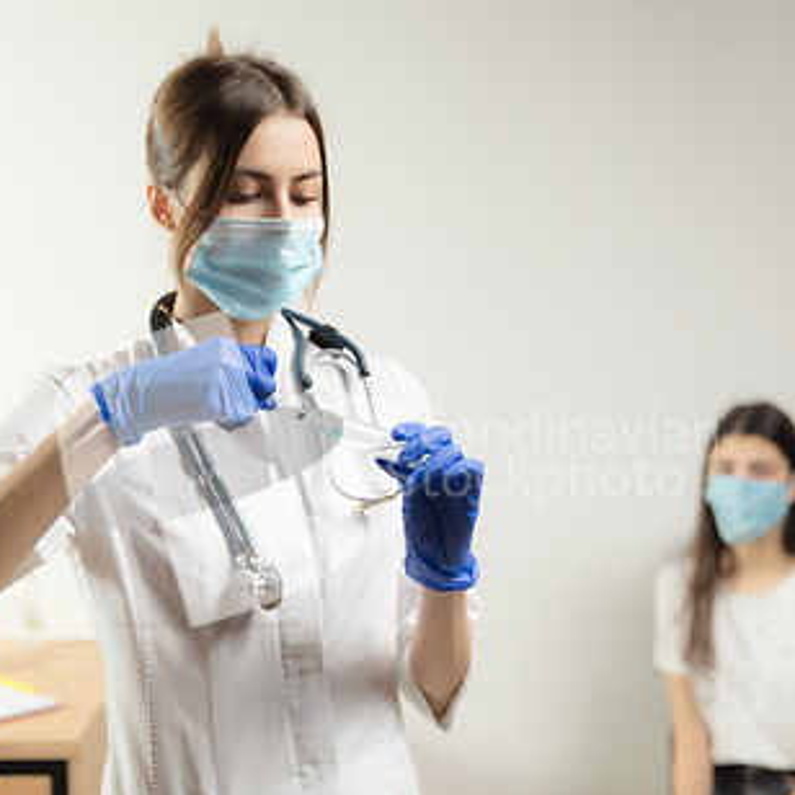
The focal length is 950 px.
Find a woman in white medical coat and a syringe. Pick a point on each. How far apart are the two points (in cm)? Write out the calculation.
Woman in white medical coat: at (166, 548), depth ≈ 97.3 cm
Syringe: at (352, 432), depth ≈ 103.4 cm
Gap in the image plane ≈ 22.6 cm
Depth gap = 103.4 - 97.3 = 6.1 cm
Total distance = √(gap in the image plane² + depth gap²) = √(22.6² + 6.1²) = 23.4 cm
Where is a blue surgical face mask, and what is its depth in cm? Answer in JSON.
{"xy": [256, 264], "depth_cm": 102.0}
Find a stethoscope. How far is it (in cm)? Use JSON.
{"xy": [212, 483], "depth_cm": 97.7}
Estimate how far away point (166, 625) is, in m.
0.976
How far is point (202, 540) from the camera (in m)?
0.983
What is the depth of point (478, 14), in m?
1.807
